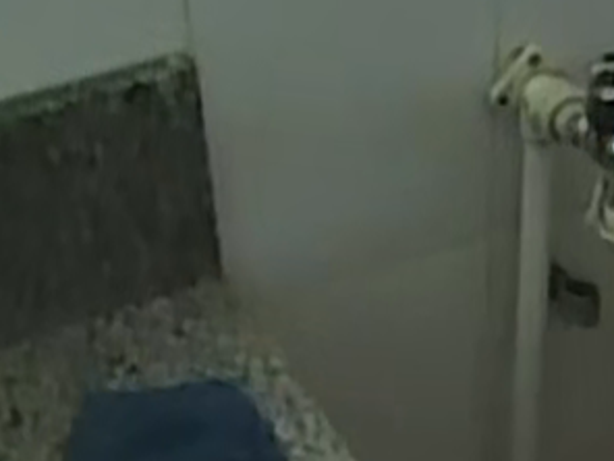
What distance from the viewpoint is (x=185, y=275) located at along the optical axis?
0.92 m

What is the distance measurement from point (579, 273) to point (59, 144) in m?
0.41

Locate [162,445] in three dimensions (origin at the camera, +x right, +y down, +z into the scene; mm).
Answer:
(-73, 109, 790)

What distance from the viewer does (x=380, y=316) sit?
113.5 centimetres

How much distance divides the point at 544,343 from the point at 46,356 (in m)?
0.40

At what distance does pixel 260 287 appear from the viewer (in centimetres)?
115.7

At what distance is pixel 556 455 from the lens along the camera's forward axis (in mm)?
1201

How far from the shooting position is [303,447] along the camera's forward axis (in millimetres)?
823

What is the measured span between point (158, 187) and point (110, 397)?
121 mm

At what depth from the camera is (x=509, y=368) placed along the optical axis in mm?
1158

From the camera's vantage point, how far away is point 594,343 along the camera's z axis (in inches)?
44.36

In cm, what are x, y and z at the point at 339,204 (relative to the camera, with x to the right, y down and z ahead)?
(2.2, -1.8, 108.7)

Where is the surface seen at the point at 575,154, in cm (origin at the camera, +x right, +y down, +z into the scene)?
(16.1, -4.6, 95.7)

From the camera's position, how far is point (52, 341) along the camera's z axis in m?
0.90

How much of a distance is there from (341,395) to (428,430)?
2.81 inches

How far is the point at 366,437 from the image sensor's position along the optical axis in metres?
1.20

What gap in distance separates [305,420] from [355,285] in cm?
28.7

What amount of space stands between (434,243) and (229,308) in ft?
0.72
